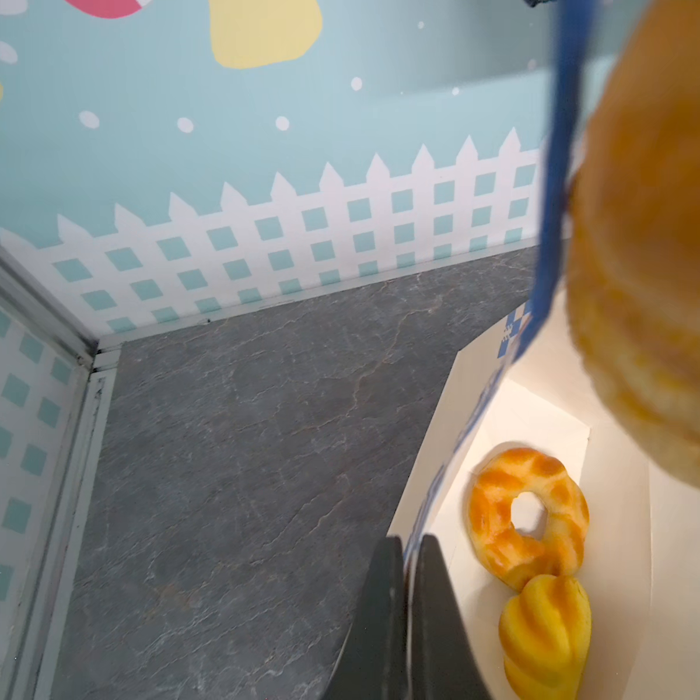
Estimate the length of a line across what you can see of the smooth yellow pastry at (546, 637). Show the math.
True span ≈ 6.0 cm
Opposite edges: (500, 637), (590, 637)
Span in the image = 590 − 500 = 90 px
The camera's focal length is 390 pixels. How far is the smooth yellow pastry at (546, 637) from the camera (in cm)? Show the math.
Distance = focal length × true span / span in the image = 390 × 6.0 / 90 = 26.0 cm
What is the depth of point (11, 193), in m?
0.40
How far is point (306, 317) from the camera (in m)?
0.54
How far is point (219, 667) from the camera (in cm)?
32.5
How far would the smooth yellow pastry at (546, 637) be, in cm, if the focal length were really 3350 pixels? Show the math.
Distance = focal length × true span / span in the image = 3350 × 6.0 / 90 = 223.3 cm
